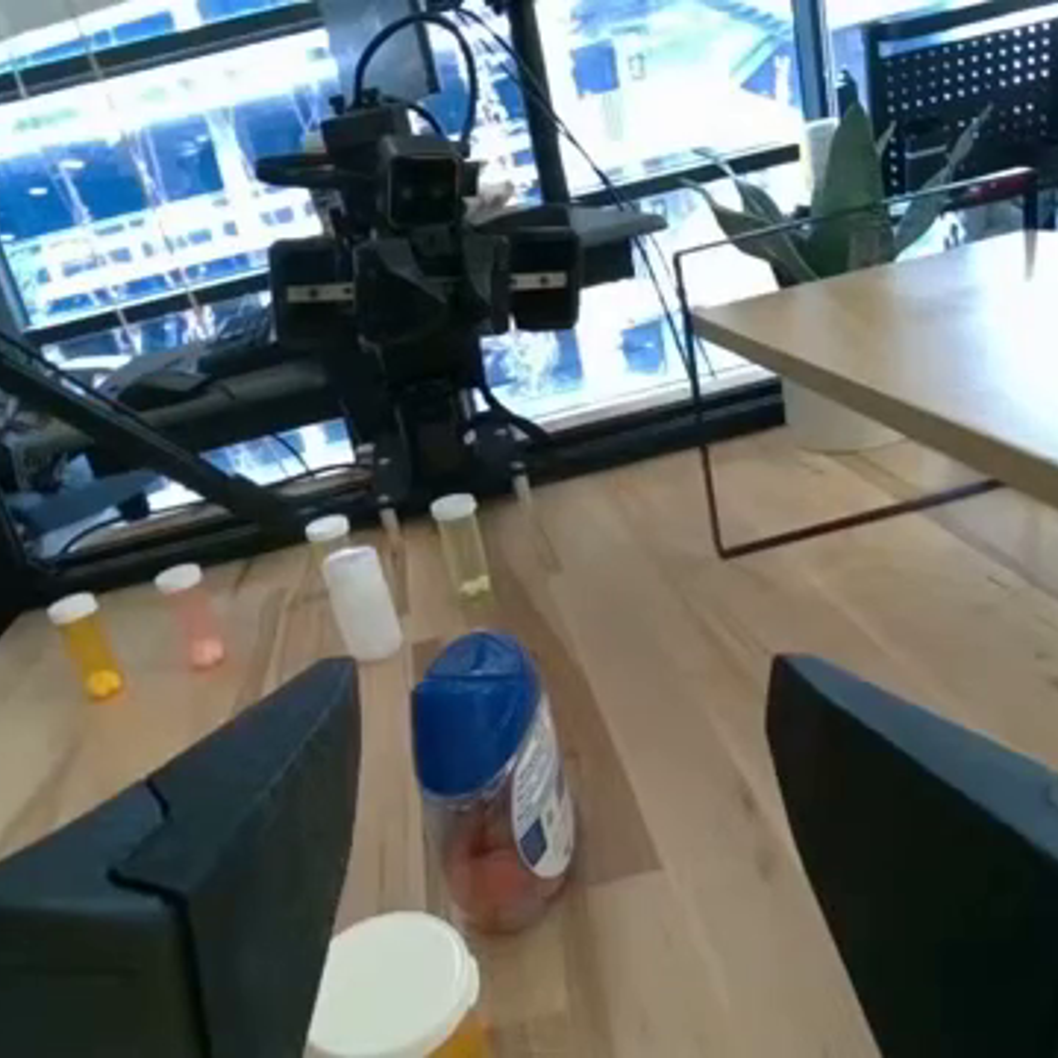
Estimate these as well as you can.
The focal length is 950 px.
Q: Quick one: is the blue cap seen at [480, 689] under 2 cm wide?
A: No.
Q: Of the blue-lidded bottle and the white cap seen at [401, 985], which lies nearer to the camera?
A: white cap
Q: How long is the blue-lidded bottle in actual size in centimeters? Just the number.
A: 10.0
